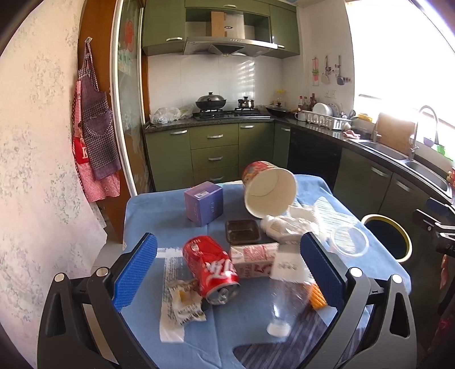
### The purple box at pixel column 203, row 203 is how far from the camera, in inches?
Somewhere near 15.1 inches.

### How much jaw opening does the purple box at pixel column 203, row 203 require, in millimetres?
It's about 92 millimetres across.

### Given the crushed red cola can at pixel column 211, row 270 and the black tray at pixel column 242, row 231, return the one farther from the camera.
The black tray, by depth.

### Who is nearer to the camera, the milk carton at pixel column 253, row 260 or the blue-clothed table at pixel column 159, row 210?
Should be the milk carton.

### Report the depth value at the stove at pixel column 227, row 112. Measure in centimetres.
That's 174.6 centimetres.

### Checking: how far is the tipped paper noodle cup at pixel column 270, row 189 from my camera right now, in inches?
It's 18.7 inches away.

